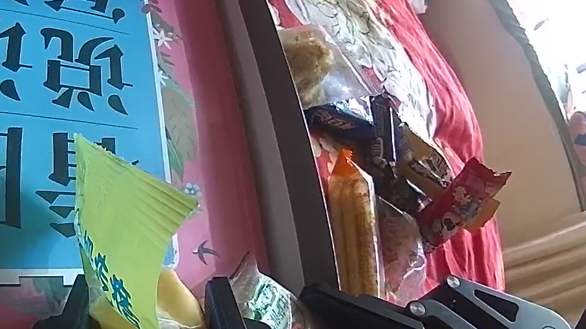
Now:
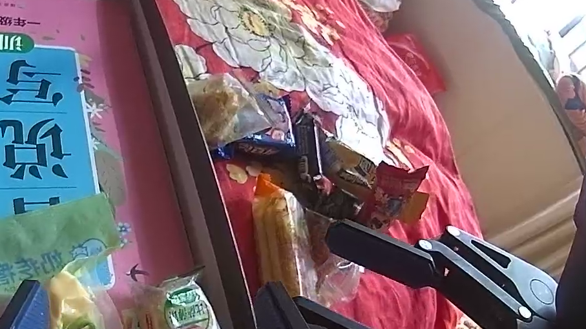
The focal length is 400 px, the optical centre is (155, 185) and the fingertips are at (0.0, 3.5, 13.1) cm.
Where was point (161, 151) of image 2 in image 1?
[236, 104]
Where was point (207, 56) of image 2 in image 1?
[279, 8]
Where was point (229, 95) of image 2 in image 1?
[324, 50]
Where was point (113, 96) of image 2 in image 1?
[184, 27]
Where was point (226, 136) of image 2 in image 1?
[312, 98]
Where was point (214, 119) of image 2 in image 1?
[304, 75]
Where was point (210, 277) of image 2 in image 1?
[288, 267]
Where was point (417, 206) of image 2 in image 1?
[484, 215]
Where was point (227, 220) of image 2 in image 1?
[323, 199]
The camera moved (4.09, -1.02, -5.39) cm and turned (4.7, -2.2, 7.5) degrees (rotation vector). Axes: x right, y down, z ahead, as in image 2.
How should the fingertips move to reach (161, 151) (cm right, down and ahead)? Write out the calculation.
Match in image 1: (236, 104)
Lens distortion: small
Corrected for the turn = (236, 104) rotated by (-4.7, 2.2, -7.5) degrees = (242, 126)
Shift in x = 242 - 161 = 81 px
Pixels from centre = 242 - 155 = 87 px
Depth = (focal length * move right - pixels from centre * move ahead) / shift = (400 * 4.09 - 87 * (-5.39)) / 81 = (1636 - (-468.93)) / 81 = 2104.93 / 81 = 26.0 cm
Right of the camera = (x - centre x) * depth / focal length = (161 - 155) * 26.0 / 400 = 0.4 cm
Down from the camera = (y - centre y) * depth / focal length = (151 - 185) * 26.0 / 400 = -2.2 cm
Offset = (right, down, depth) - fingertips = (0.4, -2.2, 26.0) - (0.0, 3.5, 13.1) = (0.4, -5.7, 12.9) cm
Between the fingers? no
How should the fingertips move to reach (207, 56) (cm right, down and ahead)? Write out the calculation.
Match in image 1: (279, 8)
Lens distortion: too large to triangulate
Depth by eye: about 32.0 cm
Right of the camera: about 4.3 cm
Down from the camera: about -10.8 cm
Offset = (right, down, depth) - fingertips = (4.3, -10.8, 32.0) - (0.0, 3.5, 13.1) = (4.3, -14.3, 18.9) cm
Between the fingers? no
